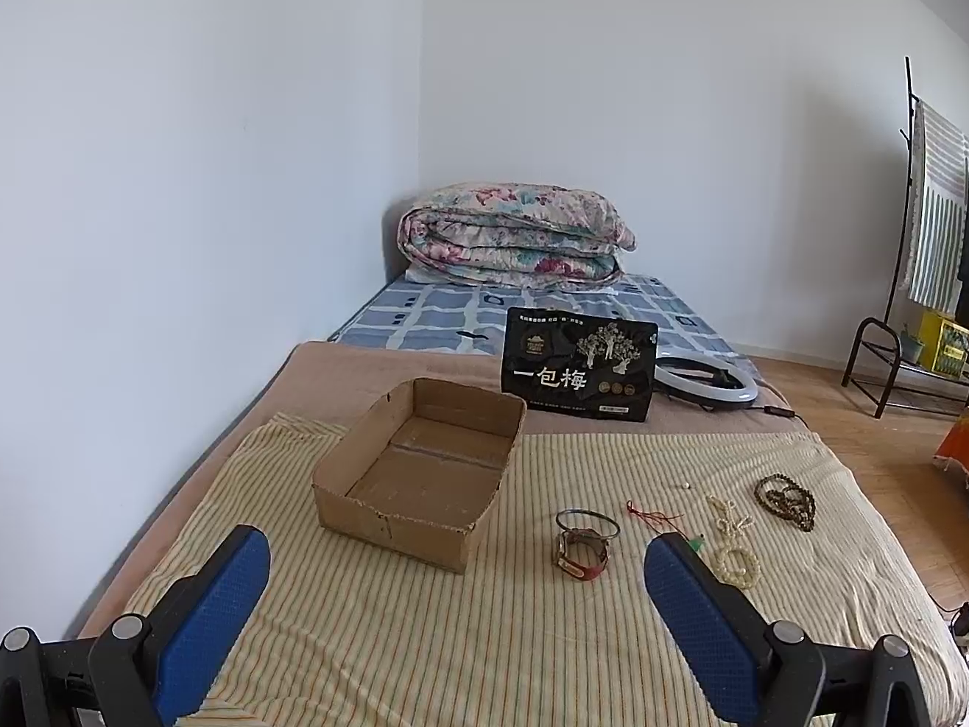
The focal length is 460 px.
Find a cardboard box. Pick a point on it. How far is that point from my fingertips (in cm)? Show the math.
Where the fingertips would meet: at (451, 522), depth ≈ 13.1 cm
Cardboard box: at (411, 479), depth ≈ 52.5 cm
Ahead = object depth − fingertip depth = 52.5 − 13.1 = 39.4 cm
Right of the fingertips ≈ -4.6 cm
Down from the fingertips ≈ 5.3 cm
Straight-line distance = √(ahead² + right² + down²) = √(39.4² + (-4.6)² + 5.3²) = 40.0 cm
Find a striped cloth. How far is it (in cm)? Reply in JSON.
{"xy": [383, 668], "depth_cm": 31.6}
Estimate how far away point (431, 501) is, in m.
0.492
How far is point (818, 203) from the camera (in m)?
1.435
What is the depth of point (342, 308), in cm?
107.9
